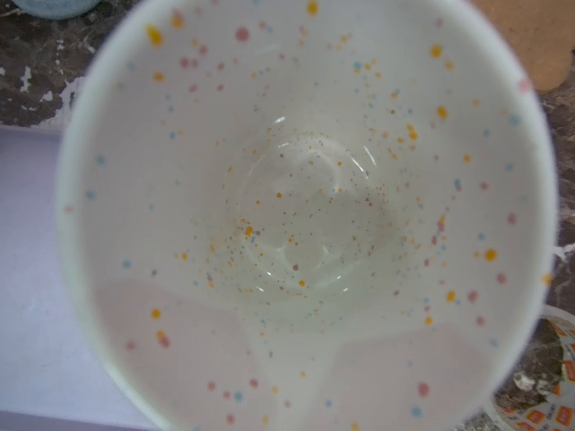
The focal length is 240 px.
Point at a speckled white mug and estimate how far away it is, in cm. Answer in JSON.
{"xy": [307, 177], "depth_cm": 12.0}
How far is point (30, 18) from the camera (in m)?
0.209
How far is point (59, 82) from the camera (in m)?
0.207
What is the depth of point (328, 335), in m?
0.081
